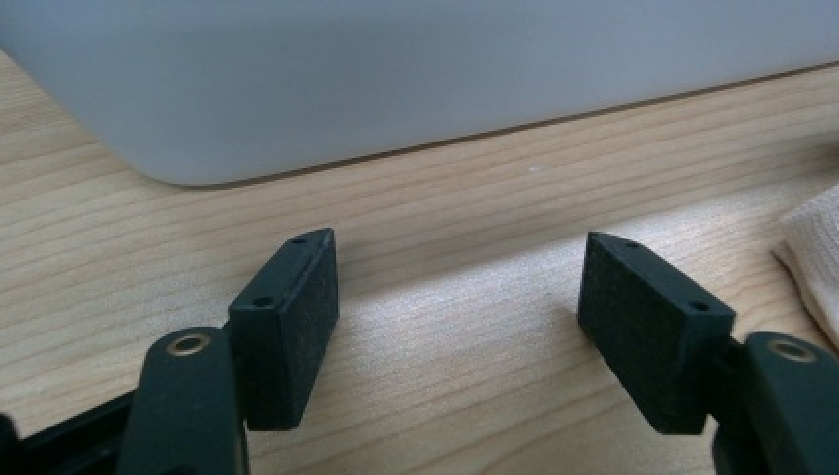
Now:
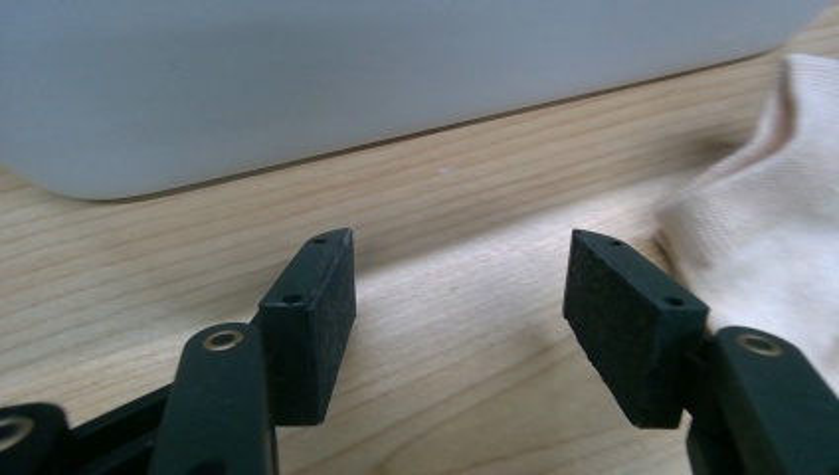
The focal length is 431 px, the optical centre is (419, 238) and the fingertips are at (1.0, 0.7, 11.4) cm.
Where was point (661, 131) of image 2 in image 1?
[776, 134]
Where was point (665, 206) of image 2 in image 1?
[792, 216]
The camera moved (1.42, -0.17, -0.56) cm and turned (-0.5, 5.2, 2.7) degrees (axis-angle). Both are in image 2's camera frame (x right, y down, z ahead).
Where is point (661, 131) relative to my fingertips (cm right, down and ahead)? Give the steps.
In image 1: (776, 134)
Lens distortion: small
With the camera's turn undone = (776, 134) rotated by (0.5, -5.2, -2.7) degrees = (710, 122)
Shift in x = 710 - 661 = 49 px
Pixels from centre = 710 - 419 = 291 px
Depth = (focal length * move right - pixels from centre * move ahead) / shift = (431 * 1.42 - 291 * (-0.56)) / 49 = (612.02 - (-162.96)) / 49 = 774.98 / 49 = 15.8 cm
Right of the camera = (x - centre x) * depth / focal length = (661 - 419) * 15.8 / 431 = 8.9 cm
Down from the camera = (y - centre y) * depth / focal length = (131 - 238) * 15.8 / 431 = -3.9 cm
Offset = (right, down, depth) - fingertips = (8.9, -3.9, 15.8) - (1.0, 0.7, 11.4) = (7.9, -4.6, 4.4) cm
Between the fingers? no
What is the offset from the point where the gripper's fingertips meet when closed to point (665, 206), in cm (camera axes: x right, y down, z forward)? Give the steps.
In image 1: (792, 216)
Lens distortion: small
With the camera's turn undone = (792, 216) rotated by (0.5, -5.2, -2.7) degrees = (727, 198)
Shift in x = 727 - 665 = 62 px
Pixels from centre = 727 - 419 = 308 px
Depth = (focal length * move right - pixels from centre * move ahead) / shift = (431 * 1.42 - 308 * (-0.56)) / 62 = (612.02 - (-172.48)) / 62 = 784.5 / 62 = 12.7 cm
Right of the camera = (x - centre x) * depth / focal length = (665 - 419) * 12.7 / 431 = 7.2 cm
Down from the camera = (y - centre y) * depth / focal length = (206 - 238) * 12.7 / 431 = -0.9 cm
Offset = (right, down, depth) - fingertips = (7.2, -0.9, 12.7) - (1.0, 0.7, 11.4) = (6.2, -1.6, 1.3) cm
Between the fingers? no
